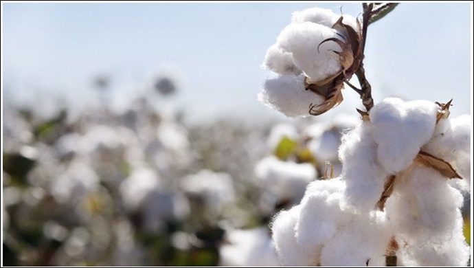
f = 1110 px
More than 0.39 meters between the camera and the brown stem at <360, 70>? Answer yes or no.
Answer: Yes.
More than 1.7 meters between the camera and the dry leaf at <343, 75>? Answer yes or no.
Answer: No.
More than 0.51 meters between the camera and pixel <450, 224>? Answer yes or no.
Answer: Yes.
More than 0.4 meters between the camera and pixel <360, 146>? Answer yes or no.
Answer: Yes.
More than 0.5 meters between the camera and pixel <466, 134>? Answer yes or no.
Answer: Yes.
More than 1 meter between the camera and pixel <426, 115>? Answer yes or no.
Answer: No.
